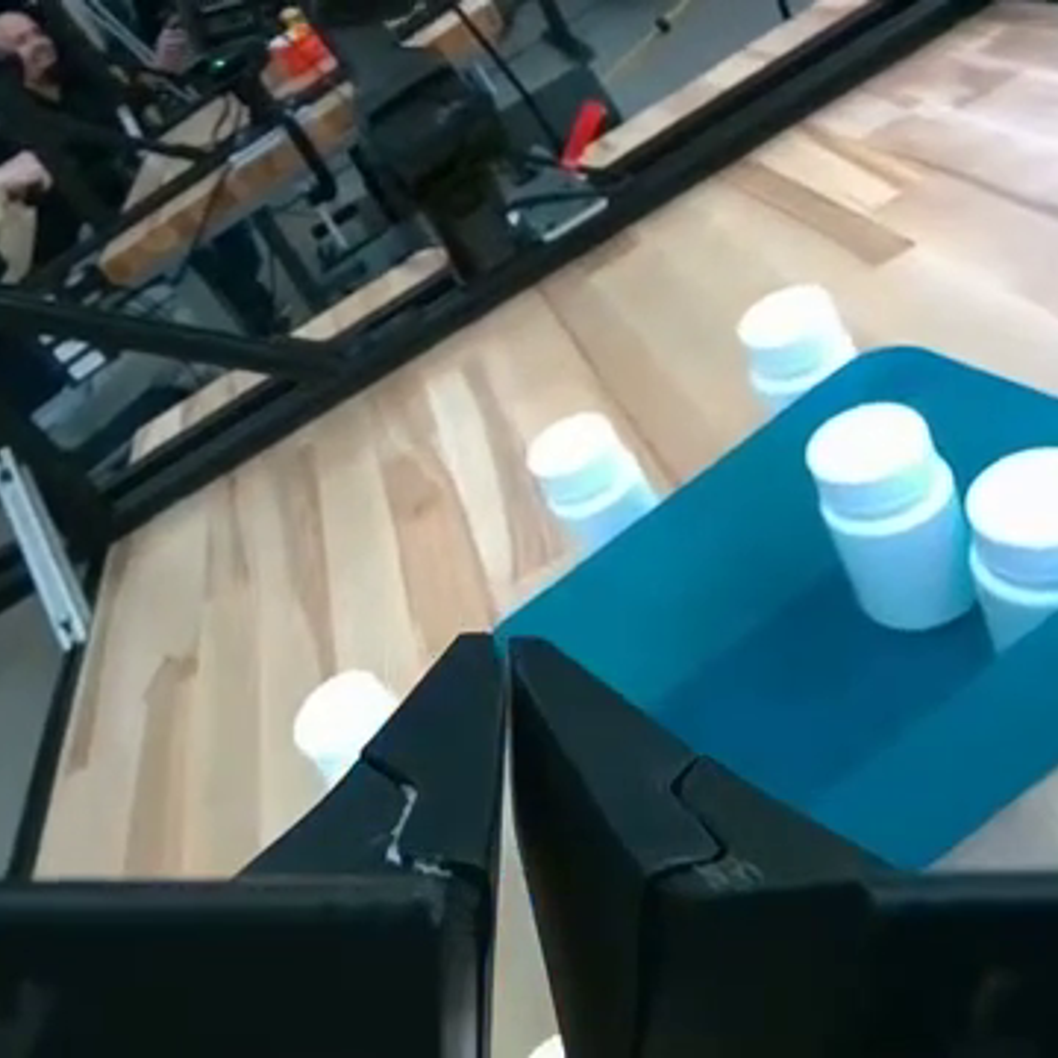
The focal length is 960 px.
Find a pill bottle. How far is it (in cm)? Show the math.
Pixel: (583, 465)
Endpoints: (547, 506), (626, 450)
Span in the image = sqrt((626 - 547)^2 + (506 - 450)^2) = 97 px
True span: about 3.8 cm
Distance = focal length * true span / span in the image = 960 * 3.8 / 97 = 37.6 cm
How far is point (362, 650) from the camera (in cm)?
47.8
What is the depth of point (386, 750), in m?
0.076
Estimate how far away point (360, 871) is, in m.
0.058
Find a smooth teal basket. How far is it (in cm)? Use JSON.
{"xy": [830, 677], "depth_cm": 32.7}
